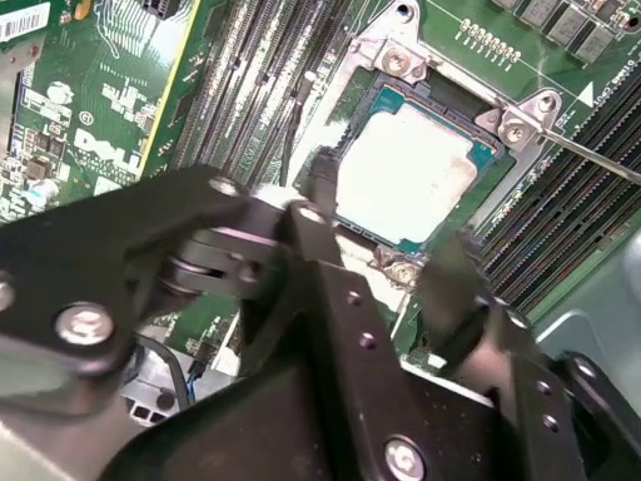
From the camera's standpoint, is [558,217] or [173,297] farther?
[558,217]

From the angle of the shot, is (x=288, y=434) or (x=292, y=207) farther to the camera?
(x=292, y=207)

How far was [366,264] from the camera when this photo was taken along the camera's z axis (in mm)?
202

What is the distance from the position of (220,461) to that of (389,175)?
13.2 cm

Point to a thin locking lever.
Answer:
(626, 175)

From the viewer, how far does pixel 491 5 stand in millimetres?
149

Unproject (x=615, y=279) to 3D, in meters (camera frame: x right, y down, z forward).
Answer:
(0.115, 0.015, 0.186)

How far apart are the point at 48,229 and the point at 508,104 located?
0.455 ft

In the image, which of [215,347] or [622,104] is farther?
[215,347]

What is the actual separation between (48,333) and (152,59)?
0.445 feet

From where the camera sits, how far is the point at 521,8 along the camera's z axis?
0.14 m

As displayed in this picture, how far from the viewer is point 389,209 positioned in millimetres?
183

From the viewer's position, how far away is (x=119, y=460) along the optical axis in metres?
0.06

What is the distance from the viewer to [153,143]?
0.15 metres

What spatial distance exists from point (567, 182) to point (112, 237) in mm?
158

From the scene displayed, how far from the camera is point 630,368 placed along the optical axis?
0.16 meters

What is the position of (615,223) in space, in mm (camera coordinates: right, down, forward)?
(111, -6, 181)

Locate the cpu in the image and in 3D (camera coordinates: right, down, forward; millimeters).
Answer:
(407, 169), at (30, -25, 173)

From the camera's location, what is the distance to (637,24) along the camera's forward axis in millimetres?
146
